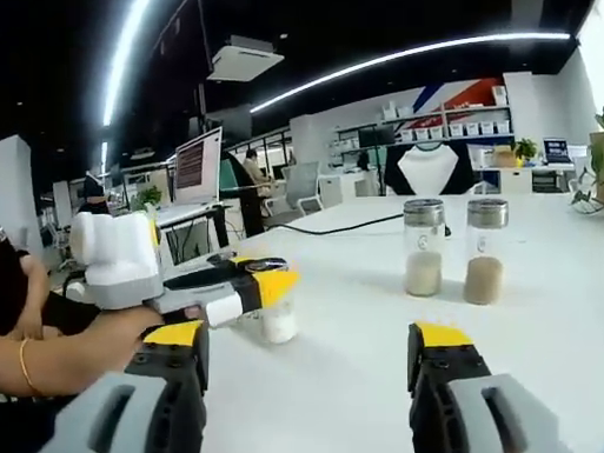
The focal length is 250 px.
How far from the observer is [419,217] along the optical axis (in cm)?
27.2

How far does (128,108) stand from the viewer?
3.21 metres

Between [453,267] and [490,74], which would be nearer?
[453,267]

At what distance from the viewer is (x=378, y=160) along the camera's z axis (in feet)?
12.19

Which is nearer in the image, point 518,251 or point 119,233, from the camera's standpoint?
point 119,233

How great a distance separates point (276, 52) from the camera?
278.8cm

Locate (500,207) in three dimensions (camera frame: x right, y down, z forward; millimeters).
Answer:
(215, -17, 205)

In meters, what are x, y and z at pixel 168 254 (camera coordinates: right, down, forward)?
(-1.104, 0.245, 1.846)

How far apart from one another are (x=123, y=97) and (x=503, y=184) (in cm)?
530.4

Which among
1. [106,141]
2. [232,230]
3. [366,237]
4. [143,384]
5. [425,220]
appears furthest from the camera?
[106,141]

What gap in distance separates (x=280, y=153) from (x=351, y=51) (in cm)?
293.5

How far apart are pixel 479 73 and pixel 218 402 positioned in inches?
221.31

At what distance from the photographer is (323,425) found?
143 mm

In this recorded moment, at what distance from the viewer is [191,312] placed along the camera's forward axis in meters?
0.16

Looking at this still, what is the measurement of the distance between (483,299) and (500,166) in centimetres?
275.3

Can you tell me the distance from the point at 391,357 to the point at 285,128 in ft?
18.90

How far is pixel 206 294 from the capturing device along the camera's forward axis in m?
0.17

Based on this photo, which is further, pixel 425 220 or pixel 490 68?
pixel 490 68

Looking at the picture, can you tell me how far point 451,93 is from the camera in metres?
3.82

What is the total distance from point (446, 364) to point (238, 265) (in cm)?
22.2

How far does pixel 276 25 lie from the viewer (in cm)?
226.3

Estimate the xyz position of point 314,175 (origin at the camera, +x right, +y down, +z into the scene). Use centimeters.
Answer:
(12.5, -49.3, 238.1)

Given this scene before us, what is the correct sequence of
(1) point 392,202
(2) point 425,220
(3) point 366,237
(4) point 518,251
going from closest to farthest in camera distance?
(2) point 425,220, (4) point 518,251, (3) point 366,237, (1) point 392,202
